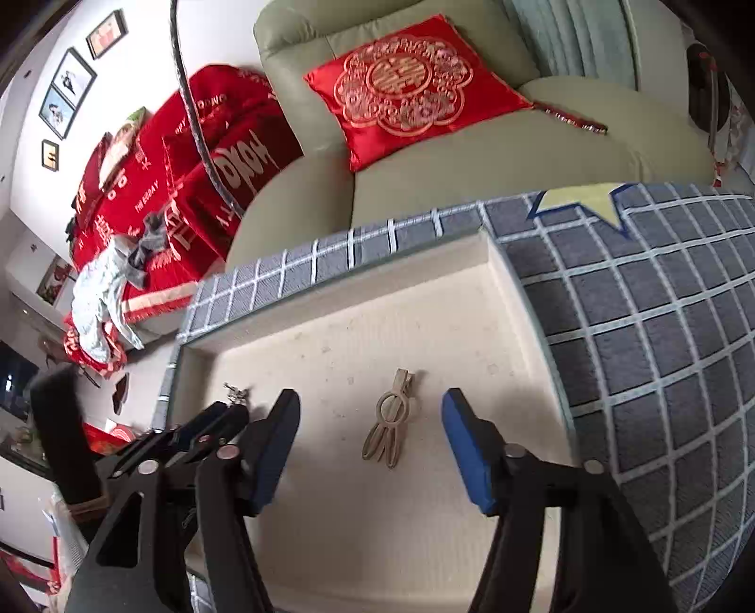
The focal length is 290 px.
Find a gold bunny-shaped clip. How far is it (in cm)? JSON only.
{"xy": [390, 425], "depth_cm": 15.5}
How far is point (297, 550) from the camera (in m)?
0.137
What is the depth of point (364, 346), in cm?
19.2
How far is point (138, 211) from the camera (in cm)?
120.0
